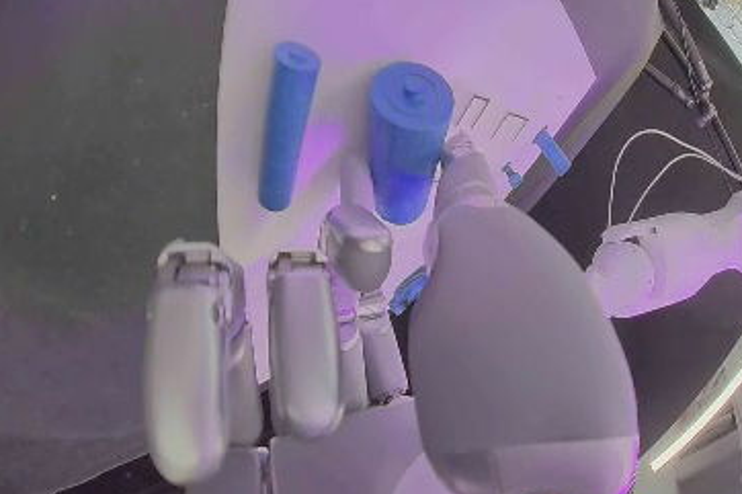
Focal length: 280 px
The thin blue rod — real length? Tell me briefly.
Roughly 1.9 inches.
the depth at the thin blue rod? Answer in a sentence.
The thin blue rod sits about 3.0 inches away.
